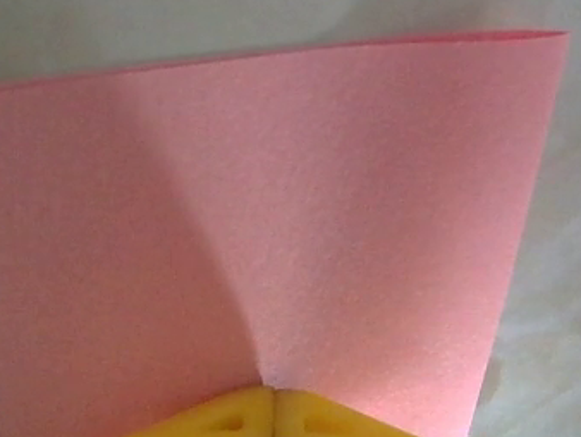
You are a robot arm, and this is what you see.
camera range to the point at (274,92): 7.0cm
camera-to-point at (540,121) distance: 8.9cm
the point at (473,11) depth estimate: 7.8cm
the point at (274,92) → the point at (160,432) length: 4.0cm
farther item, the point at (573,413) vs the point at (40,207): the point at (573,413)
